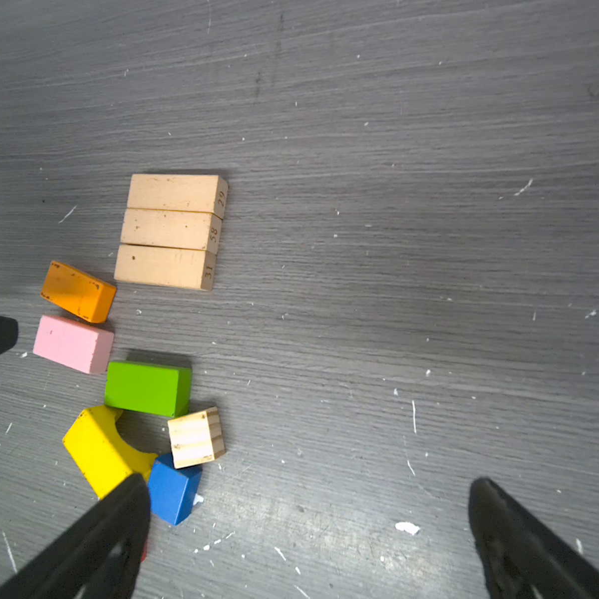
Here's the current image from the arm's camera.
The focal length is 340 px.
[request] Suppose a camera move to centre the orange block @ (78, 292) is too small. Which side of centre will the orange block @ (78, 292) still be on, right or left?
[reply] left
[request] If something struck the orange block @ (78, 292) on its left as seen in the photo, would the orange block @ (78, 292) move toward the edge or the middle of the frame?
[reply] the middle
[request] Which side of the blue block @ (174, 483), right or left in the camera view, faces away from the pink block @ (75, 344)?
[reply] right
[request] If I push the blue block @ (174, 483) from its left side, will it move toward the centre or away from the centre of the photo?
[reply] toward the centre
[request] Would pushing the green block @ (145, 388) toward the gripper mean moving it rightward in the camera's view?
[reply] yes
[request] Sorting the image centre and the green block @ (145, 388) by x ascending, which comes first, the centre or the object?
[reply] the object
